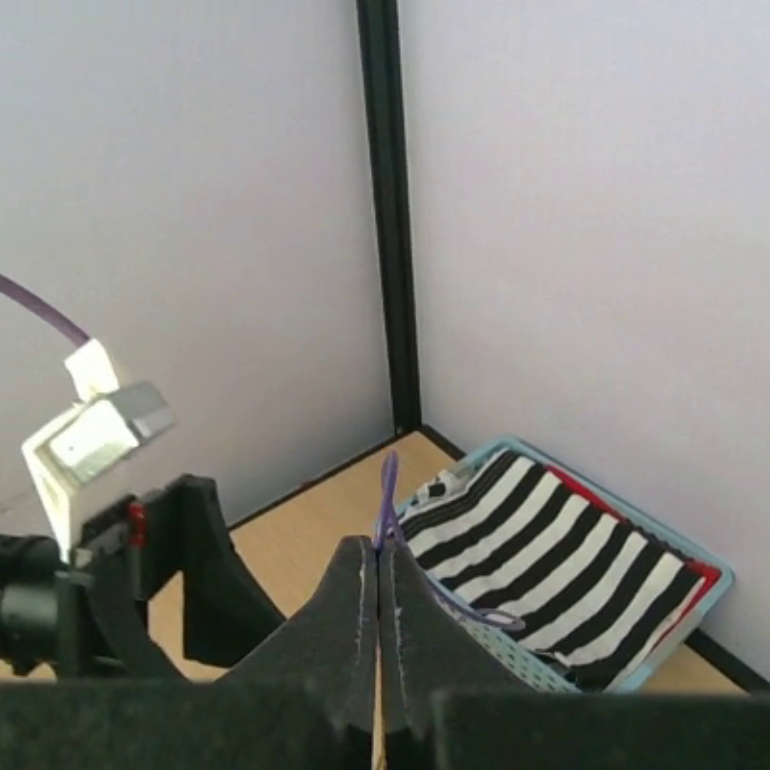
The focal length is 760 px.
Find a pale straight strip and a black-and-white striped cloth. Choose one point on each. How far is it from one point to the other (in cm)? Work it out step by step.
Pale straight strip: pixel (586, 607), depth: about 72.4 cm
Black-and-white striped cloth: pixel (514, 539), depth: about 78.5 cm
Difference in the image plane: about 8.4 cm
Depth difference = 78.5 - 72.4 = 6.1 cm
Distance = sqrt(difference in the image plane^2 + depth difference^2) = sqrt(8.4^2 + 6.1^2) = 10.4 cm
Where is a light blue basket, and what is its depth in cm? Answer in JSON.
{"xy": [476, 461], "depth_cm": 84.7}
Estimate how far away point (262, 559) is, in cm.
87.3
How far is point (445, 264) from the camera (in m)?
0.843
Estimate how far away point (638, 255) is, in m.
0.619
